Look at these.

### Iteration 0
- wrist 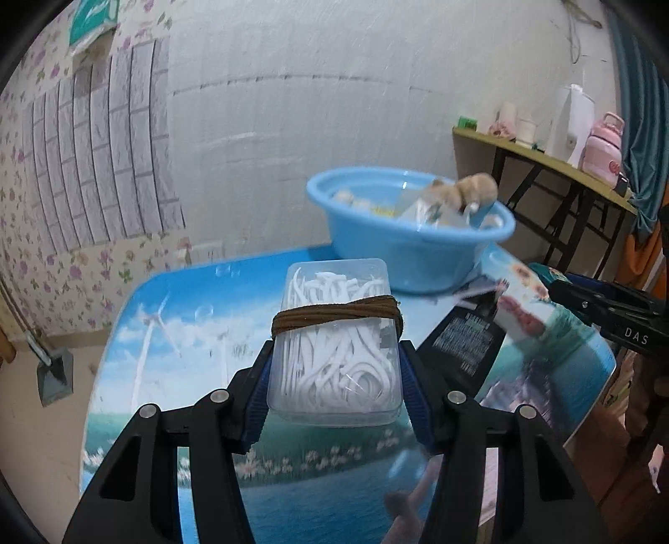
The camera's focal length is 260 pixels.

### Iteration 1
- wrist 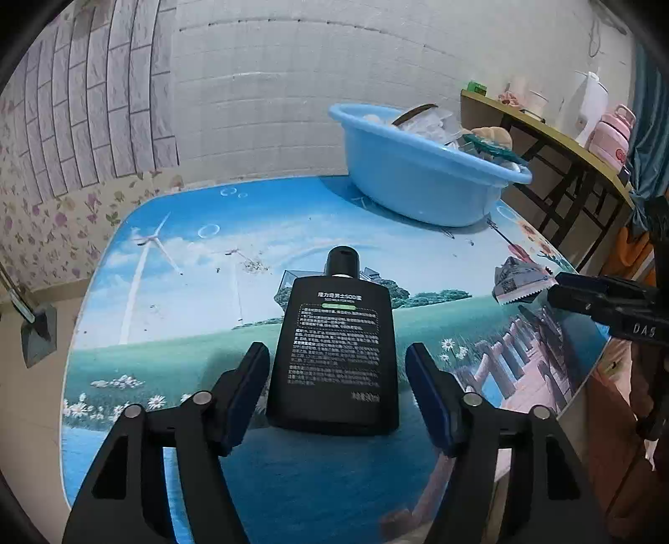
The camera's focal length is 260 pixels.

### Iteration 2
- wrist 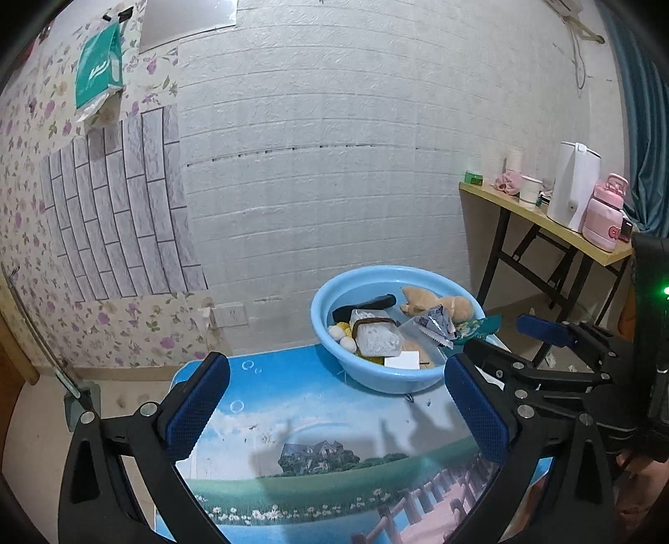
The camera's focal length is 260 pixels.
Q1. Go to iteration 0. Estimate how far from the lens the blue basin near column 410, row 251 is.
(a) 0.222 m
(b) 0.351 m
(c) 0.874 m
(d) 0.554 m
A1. a

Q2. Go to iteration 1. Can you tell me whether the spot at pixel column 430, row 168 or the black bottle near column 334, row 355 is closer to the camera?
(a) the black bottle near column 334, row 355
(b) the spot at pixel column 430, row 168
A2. a

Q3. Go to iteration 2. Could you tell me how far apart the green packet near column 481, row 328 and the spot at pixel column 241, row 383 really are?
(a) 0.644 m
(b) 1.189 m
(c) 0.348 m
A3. c

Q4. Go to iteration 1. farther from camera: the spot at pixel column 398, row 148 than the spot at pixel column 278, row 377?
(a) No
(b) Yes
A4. b

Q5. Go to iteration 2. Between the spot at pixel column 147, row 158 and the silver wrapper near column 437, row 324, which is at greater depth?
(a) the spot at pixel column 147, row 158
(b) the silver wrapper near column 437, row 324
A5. a

